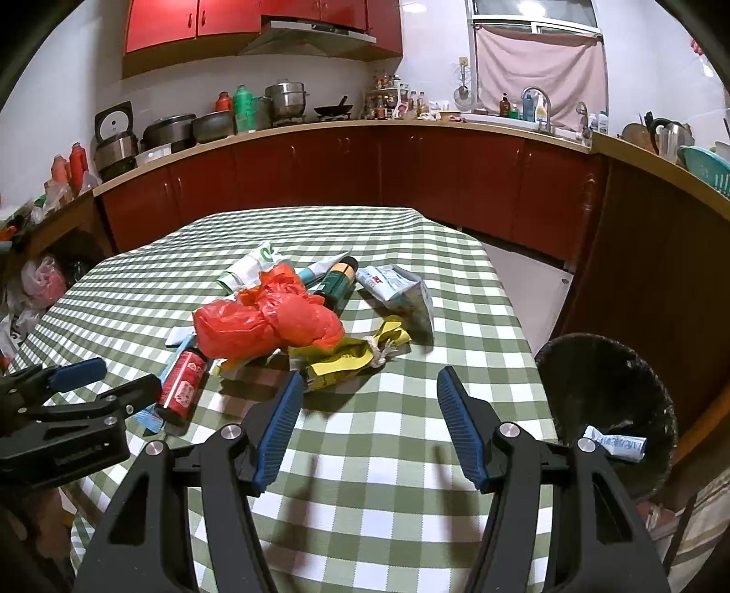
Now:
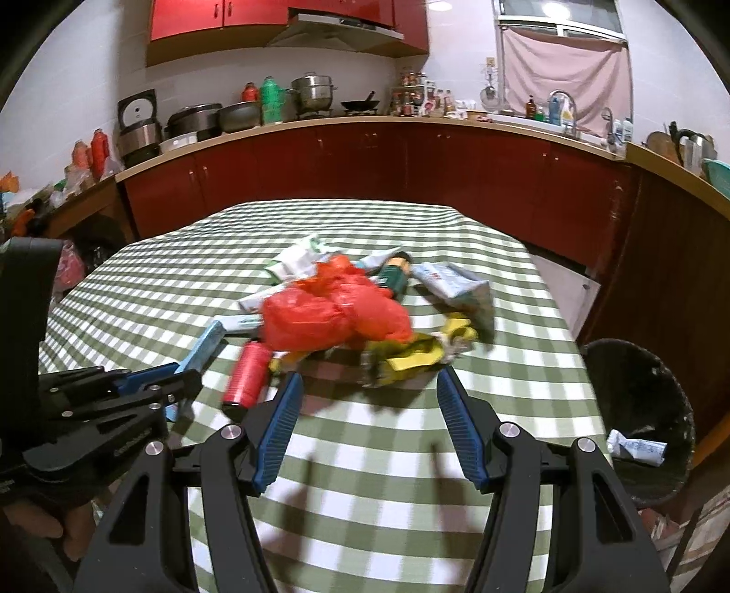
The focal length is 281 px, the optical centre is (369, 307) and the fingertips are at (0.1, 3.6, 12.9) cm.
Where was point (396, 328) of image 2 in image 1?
[324, 334]
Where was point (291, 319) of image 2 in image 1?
[219, 329]
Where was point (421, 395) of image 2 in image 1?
[352, 399]
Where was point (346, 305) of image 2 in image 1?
[270, 313]
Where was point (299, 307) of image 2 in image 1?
[227, 316]
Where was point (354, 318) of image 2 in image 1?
[277, 325]
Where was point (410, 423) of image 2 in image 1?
[339, 427]
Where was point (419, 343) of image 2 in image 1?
[349, 347]
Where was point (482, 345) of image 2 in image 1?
[420, 347]
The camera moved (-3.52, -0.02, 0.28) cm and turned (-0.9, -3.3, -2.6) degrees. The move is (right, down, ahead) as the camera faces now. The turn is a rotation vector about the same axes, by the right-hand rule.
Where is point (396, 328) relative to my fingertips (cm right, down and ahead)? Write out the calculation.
In image 1: (324, 334)
Lens distortion: small
Without the rotation = (324, 334) rotated by (0.9, 3.3, 2.6) degrees = (339, 328)
Disparity in x = 339 - 396 = -57 px
Pixels from centre = 339 - 369 = -30 px
Depth = (focal length * move right - pixels from centre * move ahead) / disparity = (281 * (-3.52) - (-30) * 0.28) / (-57) = (-989.12 - (-8.4)) / (-57) = -980.72 / (-57) = 17.2 cm
Right of the camera = (x - centre x) * depth / focal length = (396 - 369) * 17.2 / 281 = 1.7 cm
Down from the camera = (y - centre y) * depth / focal length = (328 - 307) * 17.2 / 281 = 1.3 cm
From the fingertips = (right, down, depth) - fingertips = (1.7, 1.3, 17.2) - (0.1, 3.6, 12.9) = (1.6, -2.3, 4.3) cm
Between the fingers? no
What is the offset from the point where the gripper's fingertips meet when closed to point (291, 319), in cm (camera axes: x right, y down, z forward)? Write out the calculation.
In image 1: (219, 329)
Lens distortion: too large to triangulate
Estimated depth ~ 14.5 cm
Right of the camera ~ -4.2 cm
Down from the camera ~ 0.6 cm
From the fingertips = (right, down, depth) - fingertips = (-4.2, 0.6, 14.5) - (0.1, 3.6, 12.9) = (-4.3, -3.0, 1.6) cm
Between the fingers? no
